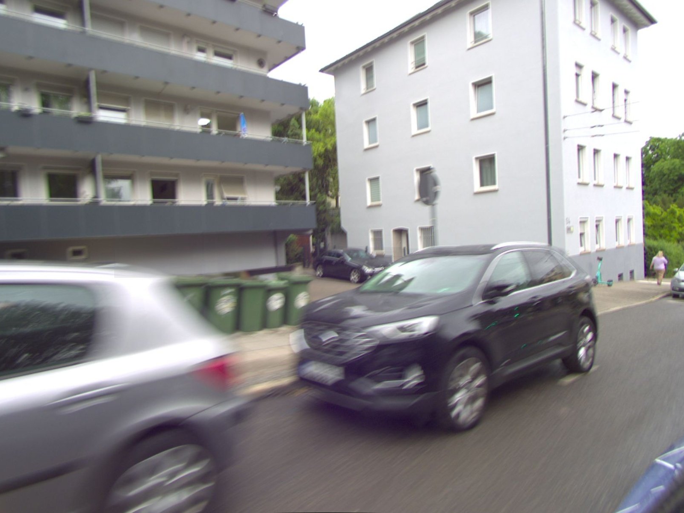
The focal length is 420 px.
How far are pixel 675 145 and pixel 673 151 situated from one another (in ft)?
18.3

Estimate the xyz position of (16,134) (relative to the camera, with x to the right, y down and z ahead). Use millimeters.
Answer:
(-9998, -3600, 12675)

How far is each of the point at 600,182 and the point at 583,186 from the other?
1766mm

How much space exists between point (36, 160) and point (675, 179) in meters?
76.4

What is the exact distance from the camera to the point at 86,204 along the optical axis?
45.5 ft

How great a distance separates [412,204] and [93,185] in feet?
48.9

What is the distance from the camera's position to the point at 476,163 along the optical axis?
65.2 ft

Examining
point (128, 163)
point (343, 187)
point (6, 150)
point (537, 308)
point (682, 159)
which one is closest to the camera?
point (537, 308)

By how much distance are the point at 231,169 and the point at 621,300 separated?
1574 centimetres

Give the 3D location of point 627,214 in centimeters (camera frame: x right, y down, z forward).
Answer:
(1432, -201, 2176)

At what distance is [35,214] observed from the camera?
13.0 metres

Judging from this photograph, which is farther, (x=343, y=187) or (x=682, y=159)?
(x=682, y=159)

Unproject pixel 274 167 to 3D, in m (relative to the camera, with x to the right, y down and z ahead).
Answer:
(-3.15, -3.99, 19.69)

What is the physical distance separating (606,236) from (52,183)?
24426mm

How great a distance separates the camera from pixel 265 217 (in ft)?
60.5

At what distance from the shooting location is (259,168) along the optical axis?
64.0 ft

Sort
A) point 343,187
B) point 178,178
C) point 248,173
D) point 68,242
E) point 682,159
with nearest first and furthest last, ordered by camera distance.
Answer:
point 68,242 < point 178,178 < point 248,173 < point 343,187 < point 682,159

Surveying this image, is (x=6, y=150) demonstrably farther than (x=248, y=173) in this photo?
No

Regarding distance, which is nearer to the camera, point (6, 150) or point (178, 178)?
point (6, 150)

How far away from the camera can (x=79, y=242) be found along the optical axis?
1499cm

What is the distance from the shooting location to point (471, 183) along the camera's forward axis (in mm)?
20067

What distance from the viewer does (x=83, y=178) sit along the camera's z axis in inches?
592

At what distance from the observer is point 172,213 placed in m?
15.8
